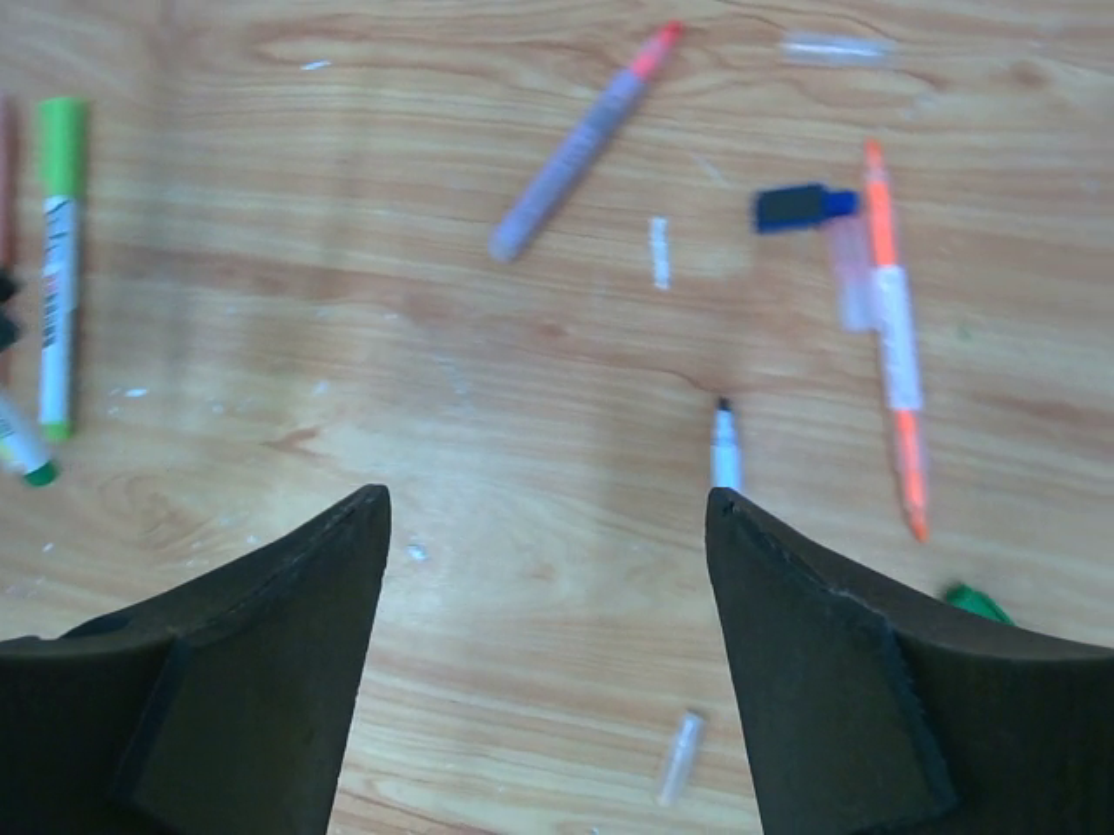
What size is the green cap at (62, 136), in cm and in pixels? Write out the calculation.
Real size ≈ 3.9 cm
Edge pixels: (62, 98), (62, 195)
Apparent size = 195 - 98 = 97 px
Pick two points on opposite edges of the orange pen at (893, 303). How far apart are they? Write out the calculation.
Real size ≈ 13.9 cm
Edge pixels: (876, 141), (919, 540)
Apparent size = √((919 - 876)² + (540 - 141)²) = 401 px
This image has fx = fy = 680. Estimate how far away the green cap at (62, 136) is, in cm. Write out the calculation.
Depth = focal length × real size / apparent size = 680 × 3.9 / 97 = 27.3 cm
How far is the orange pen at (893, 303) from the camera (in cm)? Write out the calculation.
Depth = focal length × real size / apparent size = 680 × 13.9 / 401 = 23.6 cm
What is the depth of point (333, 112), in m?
0.265
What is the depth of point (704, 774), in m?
0.244
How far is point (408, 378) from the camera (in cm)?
26.1
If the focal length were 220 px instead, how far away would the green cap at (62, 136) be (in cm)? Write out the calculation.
Depth = focal length × real size / apparent size = 220 × 3.9 / 97 = 8.8 cm
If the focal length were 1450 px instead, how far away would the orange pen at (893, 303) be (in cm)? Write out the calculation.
Depth = focal length × real size / apparent size = 1450 × 13.9 / 401 = 50.3 cm
